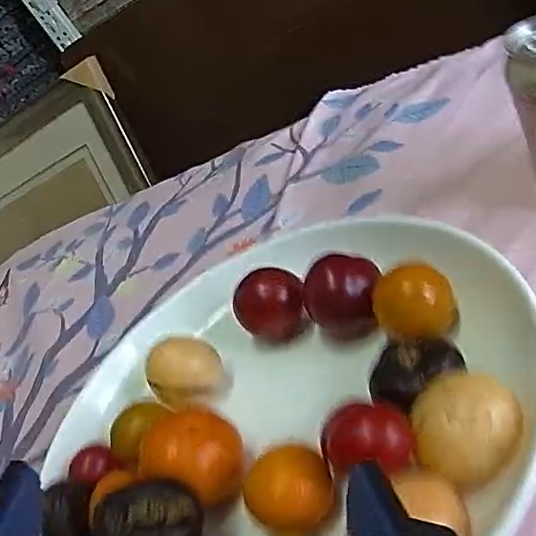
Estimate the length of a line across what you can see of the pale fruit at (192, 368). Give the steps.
Actual span ≈ 4.3 cm
Edge pixels: (143, 372), (223, 367)
Apparent span = √((223 − 143)² + (372 − 367)²) = 80 px
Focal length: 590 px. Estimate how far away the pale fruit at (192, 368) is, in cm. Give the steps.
Distance = focal length × actual span ÷ apparent span = 590 × 4.3 ÷ 80 = 31.7 cm
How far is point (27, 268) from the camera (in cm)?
63.6
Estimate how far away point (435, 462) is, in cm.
18.8
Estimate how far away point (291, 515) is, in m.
0.21
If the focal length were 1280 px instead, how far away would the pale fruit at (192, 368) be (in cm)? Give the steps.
Distance = focal length × actual span ÷ apparent span = 1280 × 4.3 ÷ 80 = 68.8 cm
